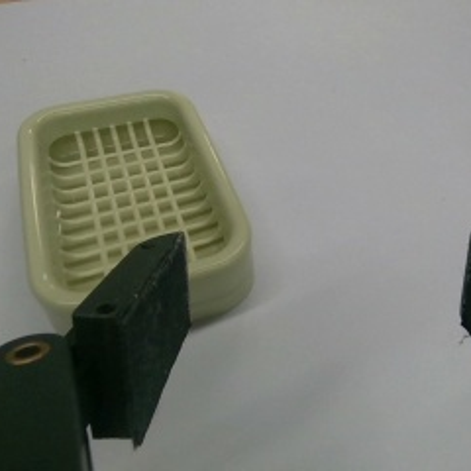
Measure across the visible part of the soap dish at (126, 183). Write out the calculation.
Actual span ~ 8.7 cm
Opposite edges: (24, 215), (238, 201)
Span in pixels = sqrt((238 - 24)**2 + (215 - 201)**2) = 214 px
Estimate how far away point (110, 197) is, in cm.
19.8
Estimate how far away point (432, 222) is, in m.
0.227
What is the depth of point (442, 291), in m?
0.201
